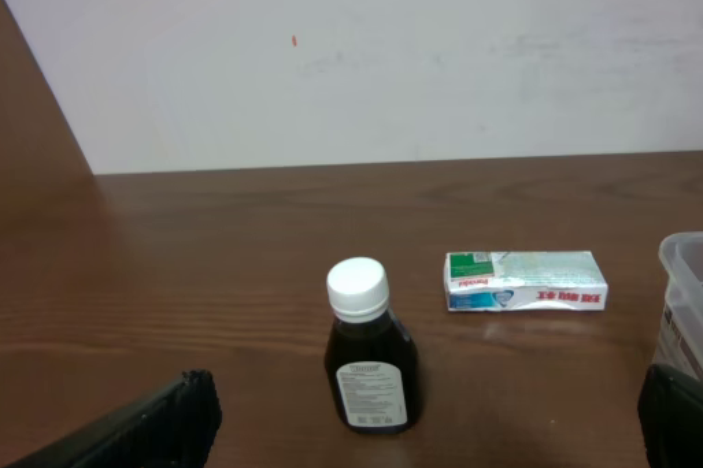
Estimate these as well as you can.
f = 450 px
How far from the camera would you say the bottle is? In centimeters, please. No need to be exact. Answer in a sentence. The camera sees the bottle at a depth of 23 cm.
how far left-right is the box at 499,281 relative to the hand
In centimeters, please. No need to be exact. Answer in a sentence. The TCP must translate sideways to align with the box at 499,281, by 6 cm right.
Determine if the bottle is positioned left of the end effector. Write 1 for yes and 0 for no. 1
Compute the distance along the gripper's forward axis from the finger tips to the box at 499,281. In centimeters, please. No need to be exact. Answer in a sentence. In the pointing direction, the distance still to close between the jaws and the box at 499,281 is 21 cm.
